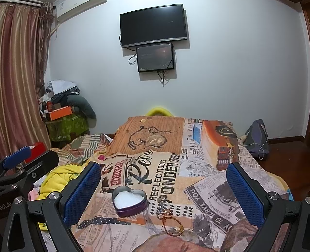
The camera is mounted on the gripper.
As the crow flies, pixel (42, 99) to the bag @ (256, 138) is 2.78 metres.
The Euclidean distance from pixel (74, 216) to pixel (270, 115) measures 2.03 metres.
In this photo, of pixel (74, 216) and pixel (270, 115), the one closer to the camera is pixel (74, 216).
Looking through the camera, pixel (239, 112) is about 1.54 metres away.
